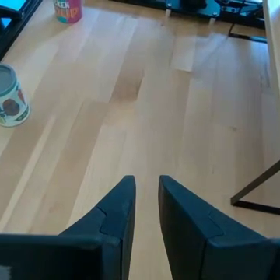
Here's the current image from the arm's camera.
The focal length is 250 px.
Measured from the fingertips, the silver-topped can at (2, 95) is 337 millimeters away.
